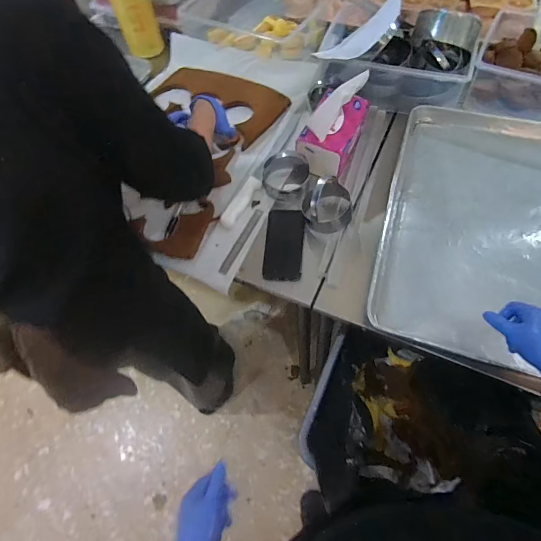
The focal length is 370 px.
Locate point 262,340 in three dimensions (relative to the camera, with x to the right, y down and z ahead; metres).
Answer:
(-0.030, 0.260, 1.414)

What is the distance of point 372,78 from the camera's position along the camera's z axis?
0.849 metres

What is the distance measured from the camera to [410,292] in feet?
2.241

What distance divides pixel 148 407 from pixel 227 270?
0.808 meters

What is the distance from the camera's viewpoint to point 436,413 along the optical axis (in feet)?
2.293

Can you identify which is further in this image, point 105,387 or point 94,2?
point 94,2

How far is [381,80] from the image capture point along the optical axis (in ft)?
2.789

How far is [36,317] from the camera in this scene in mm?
615

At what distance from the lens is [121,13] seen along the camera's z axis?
990 millimetres

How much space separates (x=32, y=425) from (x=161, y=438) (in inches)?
16.18

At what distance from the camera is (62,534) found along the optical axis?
112.1cm

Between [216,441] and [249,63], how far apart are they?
116.7 cm

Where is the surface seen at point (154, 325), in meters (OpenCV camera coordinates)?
(-0.243, 0.114, 0.804)

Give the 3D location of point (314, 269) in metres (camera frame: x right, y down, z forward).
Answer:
(0.085, -0.003, 0.711)

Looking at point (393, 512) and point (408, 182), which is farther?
point (408, 182)

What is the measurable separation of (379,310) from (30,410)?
3.964 feet

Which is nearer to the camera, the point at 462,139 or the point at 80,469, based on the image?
the point at 462,139

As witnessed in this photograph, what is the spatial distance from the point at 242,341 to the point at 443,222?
873 millimetres

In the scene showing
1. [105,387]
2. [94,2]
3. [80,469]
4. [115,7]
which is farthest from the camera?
[80,469]

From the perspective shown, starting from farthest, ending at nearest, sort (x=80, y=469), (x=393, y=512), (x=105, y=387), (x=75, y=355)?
(x=80, y=469) > (x=105, y=387) > (x=75, y=355) > (x=393, y=512)

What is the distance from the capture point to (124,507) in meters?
1.160

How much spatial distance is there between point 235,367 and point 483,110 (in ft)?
3.623

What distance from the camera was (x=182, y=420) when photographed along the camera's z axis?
1.278m
